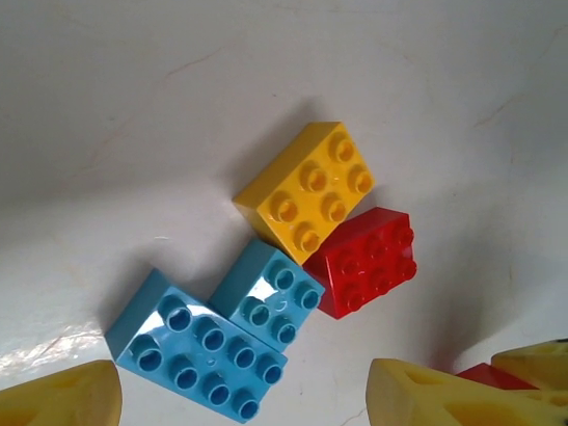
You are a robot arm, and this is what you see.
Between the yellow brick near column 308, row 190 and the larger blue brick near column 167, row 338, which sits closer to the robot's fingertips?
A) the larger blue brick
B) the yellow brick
A
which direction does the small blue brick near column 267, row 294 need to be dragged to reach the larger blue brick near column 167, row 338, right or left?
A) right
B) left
B
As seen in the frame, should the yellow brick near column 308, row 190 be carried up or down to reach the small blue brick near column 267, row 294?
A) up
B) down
B
